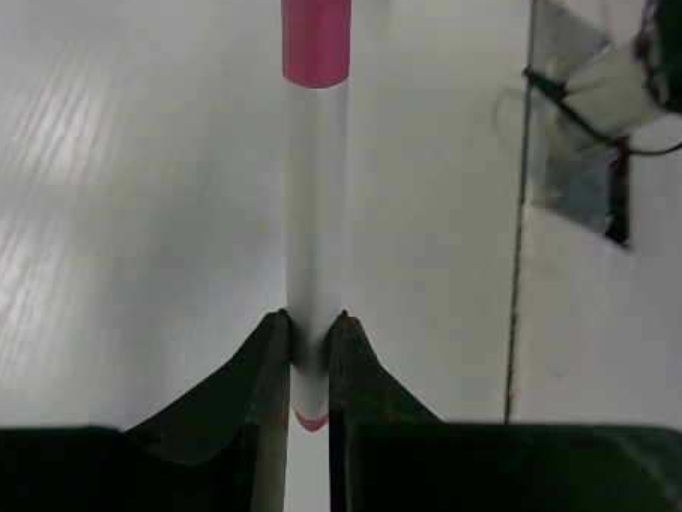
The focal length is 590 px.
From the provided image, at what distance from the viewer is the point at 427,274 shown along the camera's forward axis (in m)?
0.387

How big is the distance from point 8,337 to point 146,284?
0.065 metres

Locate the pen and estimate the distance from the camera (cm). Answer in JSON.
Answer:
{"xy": [316, 195], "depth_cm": 12.0}

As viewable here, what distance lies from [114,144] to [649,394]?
43.8cm

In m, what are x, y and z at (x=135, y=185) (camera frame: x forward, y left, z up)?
(0.301, 0.106, 0.036)

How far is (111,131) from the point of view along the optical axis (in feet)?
0.987

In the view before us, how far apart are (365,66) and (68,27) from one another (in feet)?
0.609

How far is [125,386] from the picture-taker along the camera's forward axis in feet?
0.911

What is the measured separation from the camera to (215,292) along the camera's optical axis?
311 millimetres

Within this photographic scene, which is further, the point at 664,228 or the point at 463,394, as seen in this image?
the point at 664,228

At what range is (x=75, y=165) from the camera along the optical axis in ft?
0.944

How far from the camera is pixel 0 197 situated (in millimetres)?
268

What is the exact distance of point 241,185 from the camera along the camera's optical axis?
0.331 metres

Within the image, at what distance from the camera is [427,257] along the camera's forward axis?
15.33 inches

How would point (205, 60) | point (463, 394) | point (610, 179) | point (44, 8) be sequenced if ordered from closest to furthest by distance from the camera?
1. point (44, 8)
2. point (205, 60)
3. point (463, 394)
4. point (610, 179)

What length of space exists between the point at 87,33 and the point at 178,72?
0.049 m

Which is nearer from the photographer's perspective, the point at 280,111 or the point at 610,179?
the point at 280,111

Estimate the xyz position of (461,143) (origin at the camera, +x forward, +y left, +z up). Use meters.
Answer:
(0.430, -0.088, 0.082)
